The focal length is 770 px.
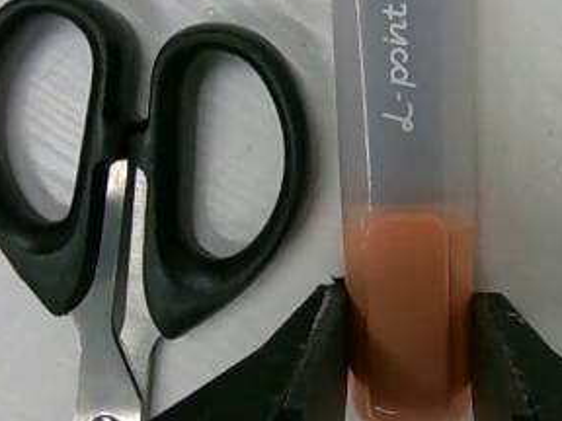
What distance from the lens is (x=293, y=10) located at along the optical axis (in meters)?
0.140

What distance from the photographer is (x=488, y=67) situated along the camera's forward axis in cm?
13.5

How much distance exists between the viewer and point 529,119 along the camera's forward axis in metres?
0.136

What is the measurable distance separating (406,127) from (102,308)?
73 mm

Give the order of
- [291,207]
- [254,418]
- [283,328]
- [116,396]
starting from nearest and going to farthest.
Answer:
[254,418] < [283,328] < [291,207] < [116,396]

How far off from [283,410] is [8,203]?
0.089m

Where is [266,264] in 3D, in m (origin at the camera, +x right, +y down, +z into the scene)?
(-0.002, 0.010, 0.149)

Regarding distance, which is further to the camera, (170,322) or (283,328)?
(170,322)

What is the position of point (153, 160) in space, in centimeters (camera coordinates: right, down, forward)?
(-2.3, -0.9, 14.6)

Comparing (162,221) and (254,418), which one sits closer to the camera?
(254,418)

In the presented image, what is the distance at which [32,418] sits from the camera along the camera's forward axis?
17.6 cm

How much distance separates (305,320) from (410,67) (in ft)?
0.152

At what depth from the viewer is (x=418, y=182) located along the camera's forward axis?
5.29 inches

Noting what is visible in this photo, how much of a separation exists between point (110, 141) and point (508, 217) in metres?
0.075

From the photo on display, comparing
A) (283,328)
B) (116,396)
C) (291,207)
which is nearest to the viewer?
(283,328)

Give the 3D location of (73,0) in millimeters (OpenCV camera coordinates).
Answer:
(-36, -37, 141)

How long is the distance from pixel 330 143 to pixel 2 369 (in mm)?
87

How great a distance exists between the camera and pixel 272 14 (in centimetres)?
14.1

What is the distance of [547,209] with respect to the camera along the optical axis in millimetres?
140

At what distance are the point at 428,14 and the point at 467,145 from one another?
0.024 m

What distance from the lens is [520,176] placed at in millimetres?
140

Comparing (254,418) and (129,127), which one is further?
(129,127)

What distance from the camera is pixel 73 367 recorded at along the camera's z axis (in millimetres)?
171
